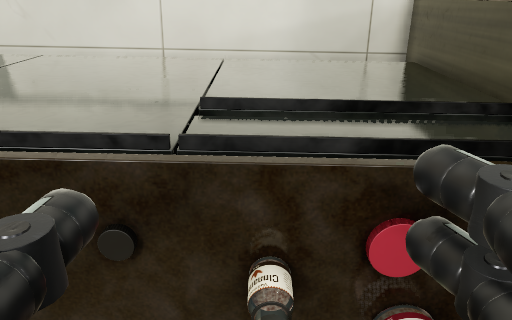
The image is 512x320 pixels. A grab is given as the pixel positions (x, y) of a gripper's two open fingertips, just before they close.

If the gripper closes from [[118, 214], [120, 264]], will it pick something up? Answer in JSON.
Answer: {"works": true}

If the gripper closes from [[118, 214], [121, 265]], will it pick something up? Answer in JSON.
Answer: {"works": true}

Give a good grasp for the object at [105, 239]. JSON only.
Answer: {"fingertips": [[92, 227], [144, 252]]}

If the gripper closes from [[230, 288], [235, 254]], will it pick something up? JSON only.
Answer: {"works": false, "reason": "misses"}

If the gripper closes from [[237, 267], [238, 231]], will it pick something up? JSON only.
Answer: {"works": false, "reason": "misses"}

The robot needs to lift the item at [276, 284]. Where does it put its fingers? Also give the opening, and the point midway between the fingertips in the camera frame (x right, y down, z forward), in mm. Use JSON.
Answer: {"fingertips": [[242, 273], [298, 274]], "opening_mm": 58, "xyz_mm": [15, 119, 448]}

